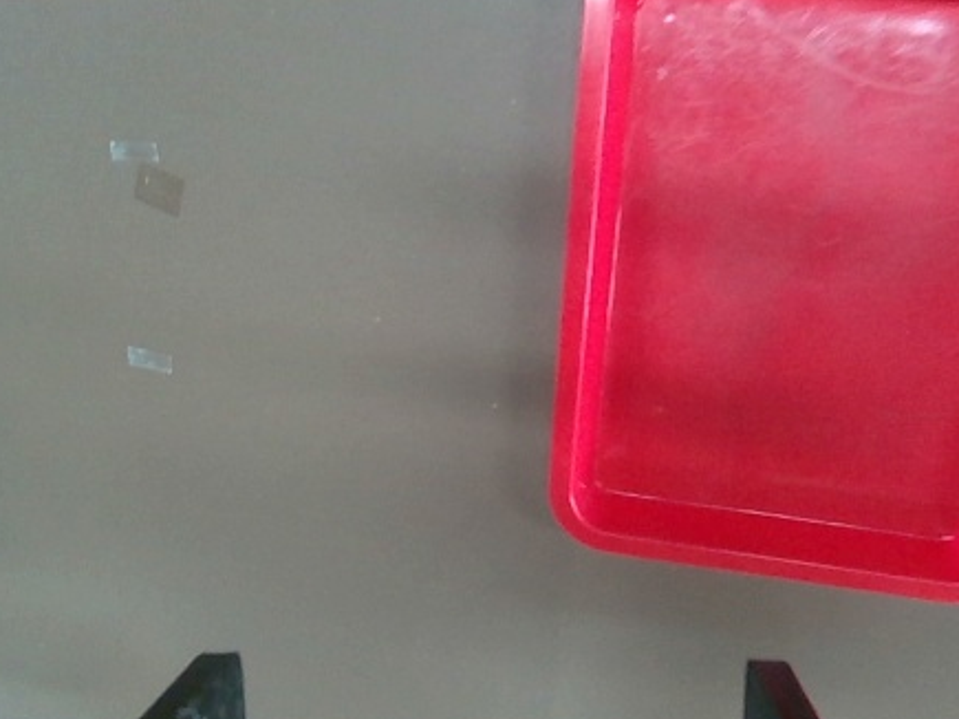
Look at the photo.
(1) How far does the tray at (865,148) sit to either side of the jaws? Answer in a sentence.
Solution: Relative to the jaws, the side-to-side position of the tray at (865,148) is 0.168 m right.
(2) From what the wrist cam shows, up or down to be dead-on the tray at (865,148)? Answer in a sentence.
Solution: In this camera frame, the fingers aim at the tray at (865,148) once they move up.
